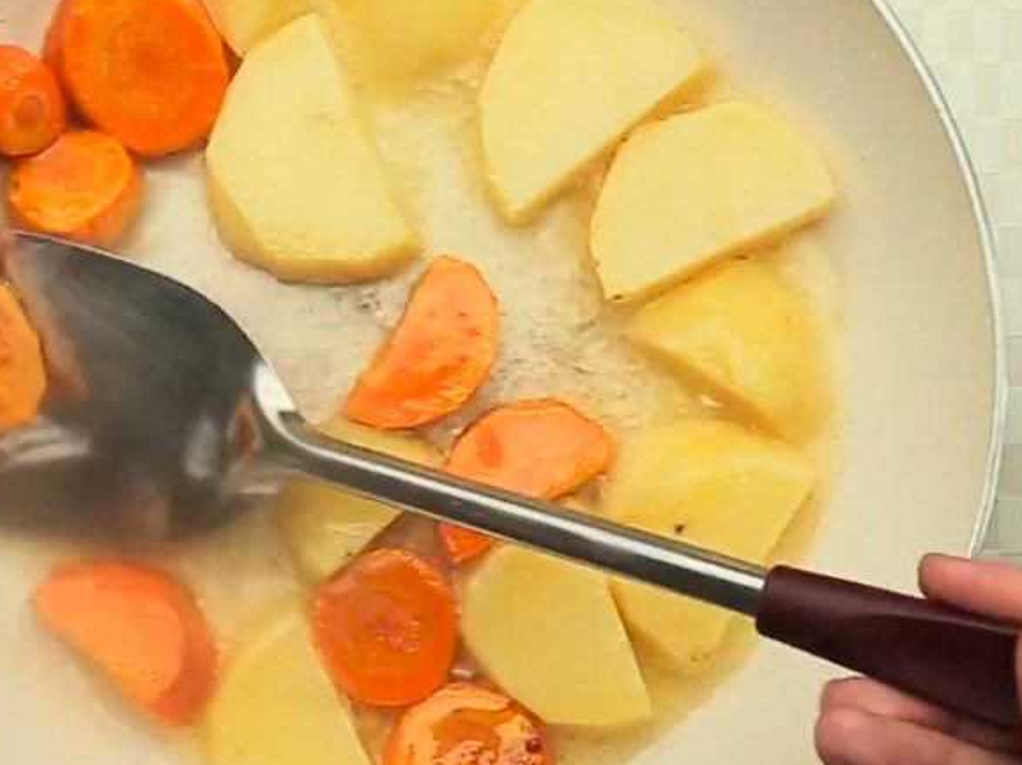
**Give me the depth of the spot at 437,361. Answer in meters. Answer in a sentence.**
It's 0.619 metres away.

**camera to the dark red spatula handle at 899,642 longer than camera to the spatula head at 122,401? (yes/no)**
No.

**How far away does the peeled potato piece at 303,166 sit from the point where this was shot? Answer in meters. Tell me briefly.**
Roughly 0.617 metres from the viewpoint.

**Can you tell if the spot at 757,592 is closer to the camera than the spot at 711,32? (yes/no)**
Yes.

**Work out how far the metal spatula at 243,431 is from the camera's viewpoint. Answer in meters. Answer in a sentence.**
The depth is 0.608 metres.

**Quick one: depth of the spot at 331,258? Answer in meters. Tell me briefly.**
Somewhere near 0.618 metres.

**depth of the round carrot slice at 140,59
Answer in meters. Tell me briefly.**
Looks like 0.616 metres.

